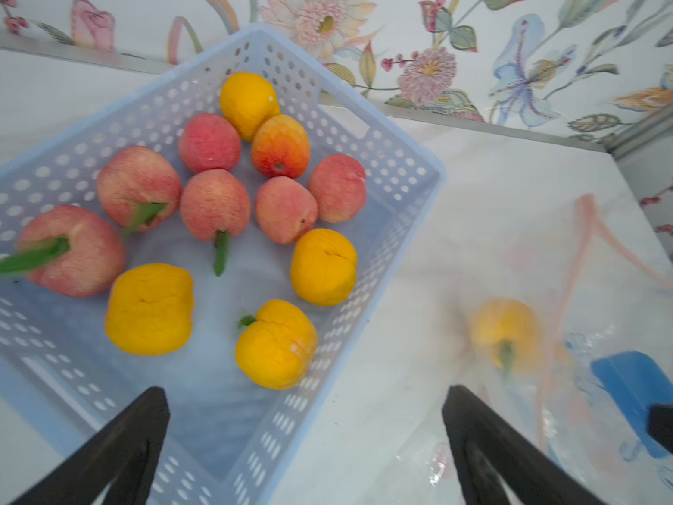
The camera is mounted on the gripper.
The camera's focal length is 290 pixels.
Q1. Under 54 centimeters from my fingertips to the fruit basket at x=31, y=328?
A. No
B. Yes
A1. B.

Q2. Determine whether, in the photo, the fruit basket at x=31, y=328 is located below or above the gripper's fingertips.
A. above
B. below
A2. A.

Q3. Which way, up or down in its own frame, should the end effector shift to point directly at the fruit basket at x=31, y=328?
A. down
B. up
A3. A.

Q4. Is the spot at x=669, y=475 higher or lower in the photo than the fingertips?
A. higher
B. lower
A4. B.

